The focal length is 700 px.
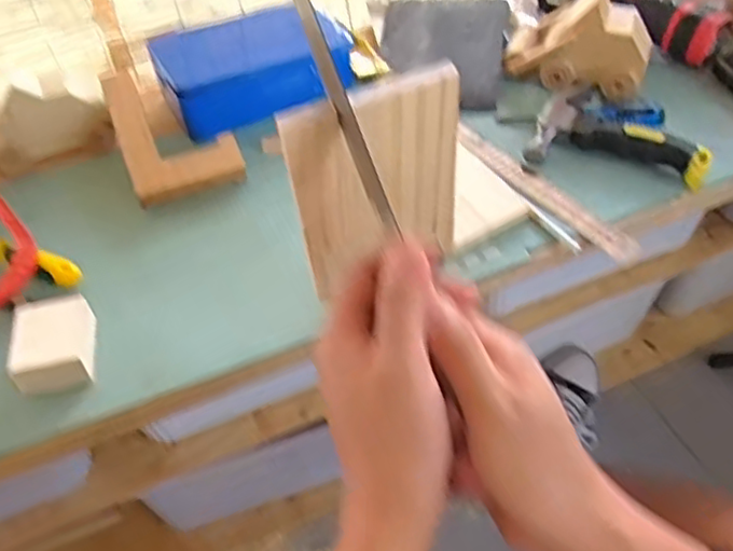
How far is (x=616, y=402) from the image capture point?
1.083 m

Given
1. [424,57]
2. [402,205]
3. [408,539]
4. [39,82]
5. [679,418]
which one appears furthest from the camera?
[679,418]

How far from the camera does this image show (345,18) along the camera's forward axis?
824mm

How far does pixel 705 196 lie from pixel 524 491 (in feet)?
1.395

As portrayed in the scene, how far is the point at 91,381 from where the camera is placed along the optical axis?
1.683ft

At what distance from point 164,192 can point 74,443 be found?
234 mm

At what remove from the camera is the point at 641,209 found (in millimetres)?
649

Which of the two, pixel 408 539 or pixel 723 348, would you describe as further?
pixel 723 348

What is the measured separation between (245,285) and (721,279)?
1088mm

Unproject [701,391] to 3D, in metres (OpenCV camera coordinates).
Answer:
(0.512, 0.178, 1.074)

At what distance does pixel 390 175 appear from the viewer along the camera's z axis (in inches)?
16.06

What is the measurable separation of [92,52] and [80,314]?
35.8 cm

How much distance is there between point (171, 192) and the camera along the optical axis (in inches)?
24.90

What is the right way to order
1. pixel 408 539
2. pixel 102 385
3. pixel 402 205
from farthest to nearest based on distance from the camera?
pixel 102 385 > pixel 402 205 > pixel 408 539

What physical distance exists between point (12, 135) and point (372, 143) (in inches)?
17.42

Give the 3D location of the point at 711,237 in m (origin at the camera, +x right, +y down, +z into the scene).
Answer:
(0.473, -0.051, 0.968)

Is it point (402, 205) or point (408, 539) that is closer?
point (408, 539)

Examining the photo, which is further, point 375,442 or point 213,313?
point 213,313

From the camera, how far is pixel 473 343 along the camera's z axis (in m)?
0.324

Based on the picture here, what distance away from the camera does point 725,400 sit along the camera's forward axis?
42.05 inches

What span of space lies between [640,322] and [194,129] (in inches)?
31.70

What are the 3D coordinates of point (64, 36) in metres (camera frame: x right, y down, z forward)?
(-0.317, -0.250, 0.742)

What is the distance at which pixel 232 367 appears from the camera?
527mm
